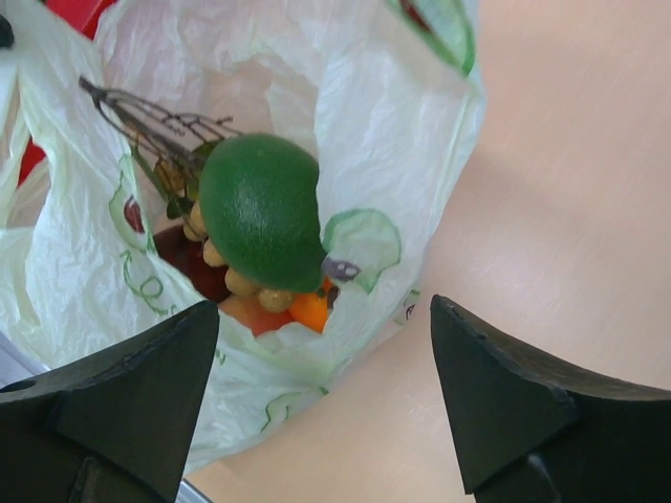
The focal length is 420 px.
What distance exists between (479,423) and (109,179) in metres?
0.219

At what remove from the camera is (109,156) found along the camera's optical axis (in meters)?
0.228

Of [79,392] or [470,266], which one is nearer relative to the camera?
[79,392]

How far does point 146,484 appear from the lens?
0.096 meters

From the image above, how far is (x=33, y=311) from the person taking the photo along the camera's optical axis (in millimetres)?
213

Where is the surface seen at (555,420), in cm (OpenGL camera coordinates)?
(3.5, -2.7, -6.6)

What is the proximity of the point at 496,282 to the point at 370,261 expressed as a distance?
0.224 meters

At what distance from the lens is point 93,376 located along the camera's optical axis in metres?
0.082

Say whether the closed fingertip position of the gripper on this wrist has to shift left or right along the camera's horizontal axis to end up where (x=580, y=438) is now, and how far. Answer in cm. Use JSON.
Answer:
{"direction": "right", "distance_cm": 4.0}

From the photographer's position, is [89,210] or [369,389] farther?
[369,389]

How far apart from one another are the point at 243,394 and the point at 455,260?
0.205m

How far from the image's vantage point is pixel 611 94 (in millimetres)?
320

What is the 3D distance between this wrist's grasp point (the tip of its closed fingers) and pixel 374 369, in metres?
0.225

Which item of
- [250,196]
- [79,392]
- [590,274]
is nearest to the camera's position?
[79,392]

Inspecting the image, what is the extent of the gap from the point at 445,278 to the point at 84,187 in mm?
263

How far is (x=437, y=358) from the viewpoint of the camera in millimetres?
145

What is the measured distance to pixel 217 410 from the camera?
0.743ft

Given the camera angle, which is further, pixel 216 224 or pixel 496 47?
pixel 496 47

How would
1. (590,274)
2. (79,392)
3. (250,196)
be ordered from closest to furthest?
(79,392), (250,196), (590,274)

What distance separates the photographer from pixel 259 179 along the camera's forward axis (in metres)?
0.188

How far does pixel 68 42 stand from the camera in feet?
0.718

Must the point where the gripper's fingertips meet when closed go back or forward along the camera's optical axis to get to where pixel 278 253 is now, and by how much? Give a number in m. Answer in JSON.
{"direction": "forward", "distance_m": 0.041}

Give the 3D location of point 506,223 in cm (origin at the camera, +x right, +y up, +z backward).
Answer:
(13.7, 2.5, -33.5)

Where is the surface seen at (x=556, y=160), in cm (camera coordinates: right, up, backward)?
(17.4, 7.5, -32.7)

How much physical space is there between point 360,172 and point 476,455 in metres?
0.092

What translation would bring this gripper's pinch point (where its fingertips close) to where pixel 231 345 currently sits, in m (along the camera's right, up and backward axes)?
(-0.046, -0.024, -0.050)

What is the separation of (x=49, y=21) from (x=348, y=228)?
0.200m
